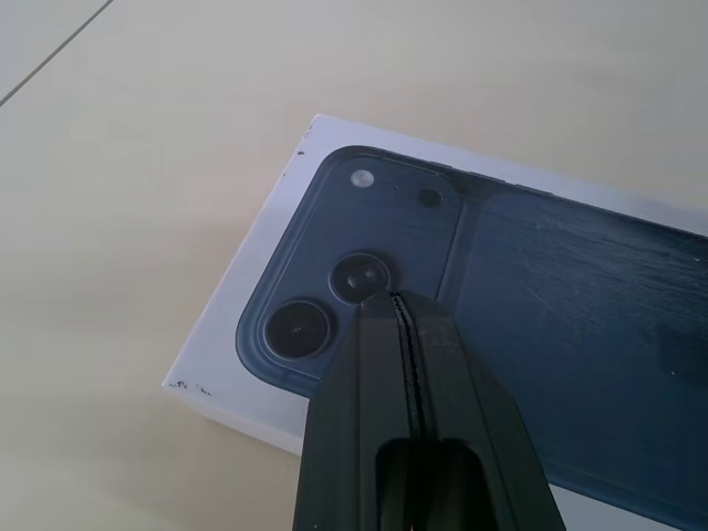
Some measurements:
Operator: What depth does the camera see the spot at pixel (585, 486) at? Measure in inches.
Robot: It's roughly 3.4 inches from the lens.
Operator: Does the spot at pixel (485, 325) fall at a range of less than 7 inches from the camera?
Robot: Yes.
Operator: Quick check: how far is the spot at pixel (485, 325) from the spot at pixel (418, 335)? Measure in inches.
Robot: The distance is about 1.6 inches.
